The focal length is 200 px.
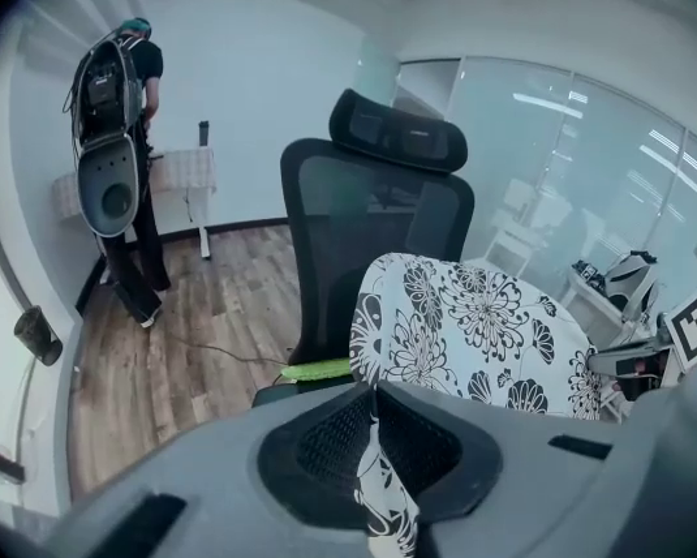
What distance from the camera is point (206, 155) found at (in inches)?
42.95

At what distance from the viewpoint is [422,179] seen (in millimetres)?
435

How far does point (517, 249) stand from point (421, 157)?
4.617 ft

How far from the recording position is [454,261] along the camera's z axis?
51.4 cm

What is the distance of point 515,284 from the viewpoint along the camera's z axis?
23.5 centimetres

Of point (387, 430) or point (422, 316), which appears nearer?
point (387, 430)

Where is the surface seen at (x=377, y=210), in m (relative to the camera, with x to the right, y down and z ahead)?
(0.063, -0.153, 0.425)

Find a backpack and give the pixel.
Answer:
[117,146]

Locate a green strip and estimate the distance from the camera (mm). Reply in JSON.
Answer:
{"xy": [313, 370], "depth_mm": 475}

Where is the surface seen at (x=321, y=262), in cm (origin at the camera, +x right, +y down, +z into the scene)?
(-5.7, -3.4, 41.1)

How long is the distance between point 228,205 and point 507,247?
2.56m

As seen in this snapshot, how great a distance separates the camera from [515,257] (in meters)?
1.31

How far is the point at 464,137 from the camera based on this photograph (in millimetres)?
392

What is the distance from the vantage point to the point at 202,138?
1262mm

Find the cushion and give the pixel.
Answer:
(472, 337)

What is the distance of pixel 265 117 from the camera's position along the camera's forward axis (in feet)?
4.79

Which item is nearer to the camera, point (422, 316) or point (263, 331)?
point (422, 316)

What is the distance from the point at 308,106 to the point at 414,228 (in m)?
2.00

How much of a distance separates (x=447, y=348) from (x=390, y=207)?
0.35m

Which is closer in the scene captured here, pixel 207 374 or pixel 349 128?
pixel 349 128
